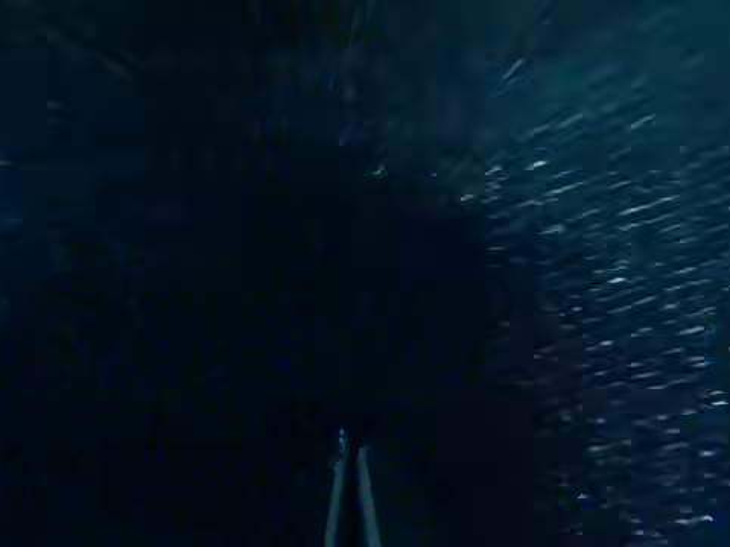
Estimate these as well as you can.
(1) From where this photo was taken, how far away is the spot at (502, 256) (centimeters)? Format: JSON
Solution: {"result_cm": 12.2}
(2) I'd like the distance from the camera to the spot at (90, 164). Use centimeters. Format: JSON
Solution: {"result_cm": 11.9}
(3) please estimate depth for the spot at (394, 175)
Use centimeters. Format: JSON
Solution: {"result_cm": 12.2}
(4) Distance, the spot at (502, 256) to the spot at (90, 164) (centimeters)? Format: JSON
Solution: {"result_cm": 10.4}
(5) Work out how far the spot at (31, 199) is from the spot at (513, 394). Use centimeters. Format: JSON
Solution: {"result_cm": 12.7}
